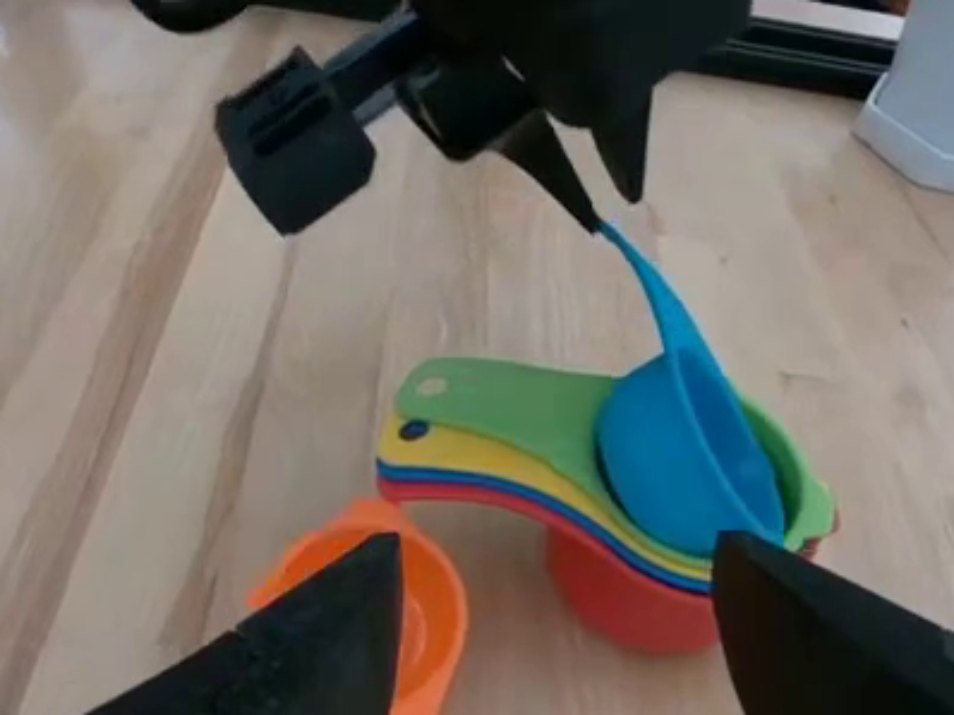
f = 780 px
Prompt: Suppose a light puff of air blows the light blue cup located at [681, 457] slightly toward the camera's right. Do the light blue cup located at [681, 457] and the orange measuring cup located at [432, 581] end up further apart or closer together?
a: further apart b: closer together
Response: a: further apart

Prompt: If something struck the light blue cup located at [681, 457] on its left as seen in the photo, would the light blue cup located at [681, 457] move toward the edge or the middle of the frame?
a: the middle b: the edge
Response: b: the edge

